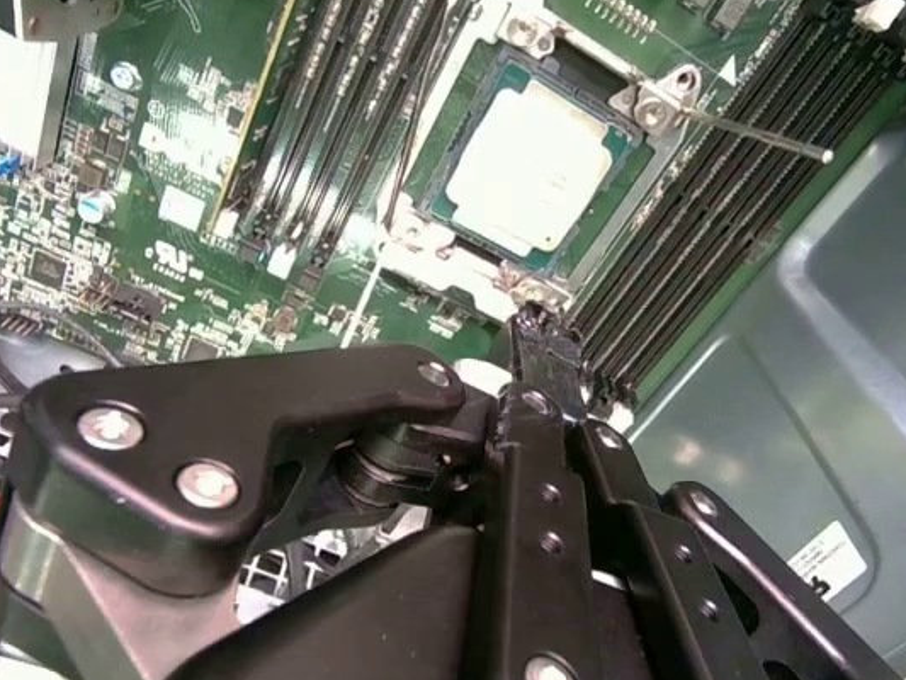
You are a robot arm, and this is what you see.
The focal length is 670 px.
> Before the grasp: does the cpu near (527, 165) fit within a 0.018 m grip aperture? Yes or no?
No
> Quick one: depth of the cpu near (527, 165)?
0.210 m
